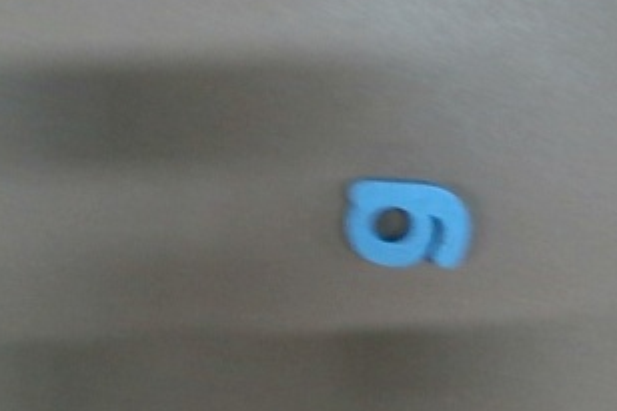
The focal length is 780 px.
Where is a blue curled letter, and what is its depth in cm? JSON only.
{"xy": [437, 233], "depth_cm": 22.6}
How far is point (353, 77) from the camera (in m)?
0.22
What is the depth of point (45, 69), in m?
0.22
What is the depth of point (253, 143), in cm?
22.2
